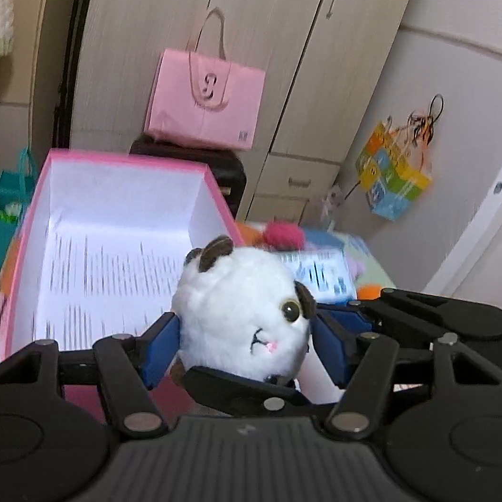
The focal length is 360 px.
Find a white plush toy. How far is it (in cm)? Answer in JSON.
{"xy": [240, 314], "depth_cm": 12.4}
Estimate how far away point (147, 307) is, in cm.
37.6
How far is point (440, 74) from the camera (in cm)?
94.0
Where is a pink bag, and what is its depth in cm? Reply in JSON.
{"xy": [204, 101], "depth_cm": 96.3}
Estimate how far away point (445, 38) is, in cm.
90.3
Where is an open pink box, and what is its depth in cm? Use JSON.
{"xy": [116, 248], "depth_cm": 43.1}
